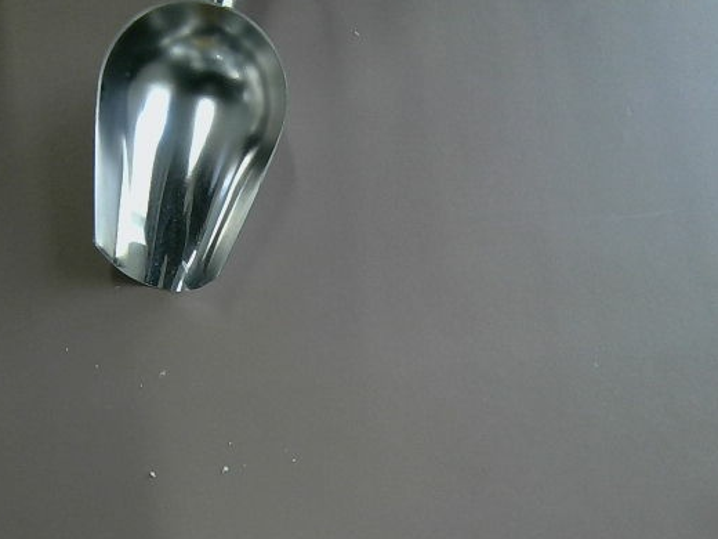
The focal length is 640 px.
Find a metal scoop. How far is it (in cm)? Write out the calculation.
Location: (192, 82)
Endpoints: (95, 134), (275, 143)
Size in pixels = √((275 - 95)² + (143 - 134)²) = 180 px
Physical size ≈ 9.3 cm
Depth = focal length × physical size / size in pixels = 640 × 9.3 / 180 = 33.1 cm
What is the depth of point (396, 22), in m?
0.380
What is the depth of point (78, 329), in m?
0.354
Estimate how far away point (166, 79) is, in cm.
33.7
